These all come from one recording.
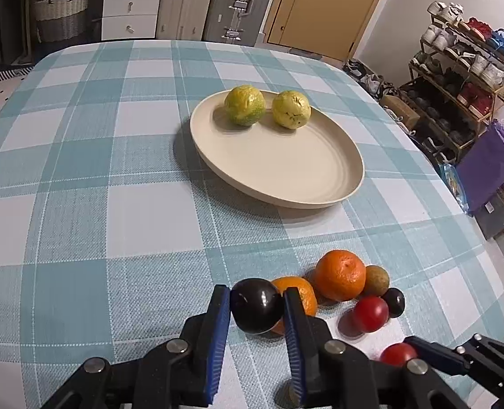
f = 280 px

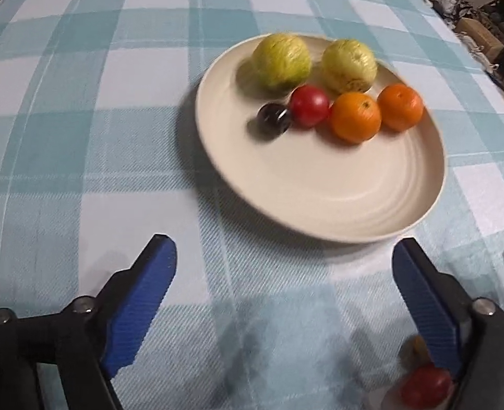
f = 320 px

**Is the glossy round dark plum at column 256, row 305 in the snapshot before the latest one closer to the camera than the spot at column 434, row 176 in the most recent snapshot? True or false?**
True.

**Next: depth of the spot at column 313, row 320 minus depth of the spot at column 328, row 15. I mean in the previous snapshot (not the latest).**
About -183.8cm.

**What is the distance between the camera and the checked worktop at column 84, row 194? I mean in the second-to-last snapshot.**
About 21.1cm.

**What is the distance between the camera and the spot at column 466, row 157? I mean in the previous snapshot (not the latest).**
About 121.6cm.

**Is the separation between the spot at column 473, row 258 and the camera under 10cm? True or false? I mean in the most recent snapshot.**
False.

